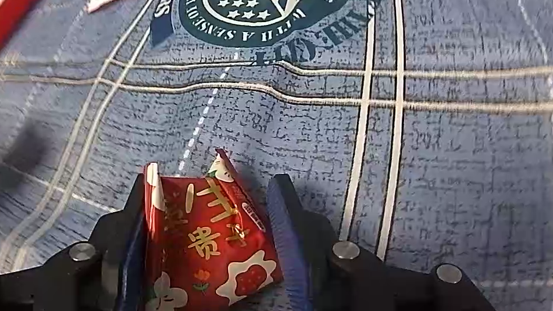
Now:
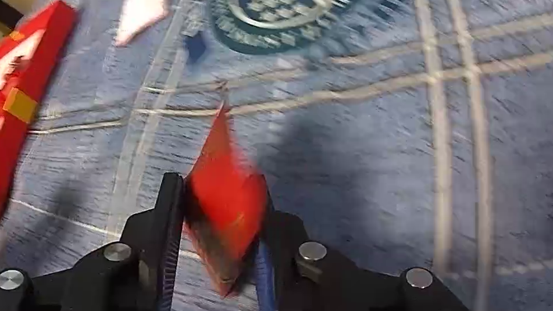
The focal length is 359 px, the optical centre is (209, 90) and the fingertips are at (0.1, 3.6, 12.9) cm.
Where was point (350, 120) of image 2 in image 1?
[281, 120]
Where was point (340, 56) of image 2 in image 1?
[288, 62]
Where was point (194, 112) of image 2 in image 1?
[149, 88]
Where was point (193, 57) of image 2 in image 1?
[158, 38]
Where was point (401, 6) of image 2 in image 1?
[353, 35]
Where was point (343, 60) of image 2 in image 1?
[290, 66]
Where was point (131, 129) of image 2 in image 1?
[92, 96]
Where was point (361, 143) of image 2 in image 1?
[286, 142]
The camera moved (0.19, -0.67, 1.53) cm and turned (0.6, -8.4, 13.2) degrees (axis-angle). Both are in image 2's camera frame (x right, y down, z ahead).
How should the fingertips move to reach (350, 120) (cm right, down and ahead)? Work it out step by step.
Match in image 1: (281, 120)
Lens distortion: small
Without the rotation = (281, 120) rotated by (-0.6, 8.4, -13.2) degrees = (343, 101)
Parallax in y = 101 - 120 = -19 px
Pixels from centre = 101 - 90 = 11 px
Depth = (focal length × move down - pixels from centre × move ahead) / parallax = (359 × (-0.67) - 11 × 1.53) / (-19) = (-240.53 - 16.83) / (-19) = -257.36 / (-19) = 13.5 cm
Right of the camera ≈ 5.7 cm
Down from the camera ≈ 1.2 cm
From the fingertips = (right, down, depth) - fingertips = (5.7, 1.2, 13.5) - (0.1, 3.6, 12.9) = (5.6, -2.4, 0.6) cm
Between the fingers? no
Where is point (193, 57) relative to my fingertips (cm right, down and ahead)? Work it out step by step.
Match in image 1: (158, 38)
Lens distortion: small
Without the rotation = (158, 38) rotated by (-0.6, 8.4, -13.2) degrees = (201, 49)
Parallax in x = 201 - 193 = 8 px, too small to triangulate
Estimated depth ≈ 20.7 cm
Right of the camera = (x - centre x) × depth / focal length = (193 - 209) × 20.7 / 359 = -0.9 cm
Down from the camera = (y - centre y) × depth / focal length = (57 - 90) × 20.7 / 359 = -1.9 cm
From the fingertips = (right, down, depth) - fingertips = (-0.9, -1.9, 20.7) - (0.1, 3.6, 12.9) = (-1.0, -5.5, 7.8) cm
Between the fingers? no
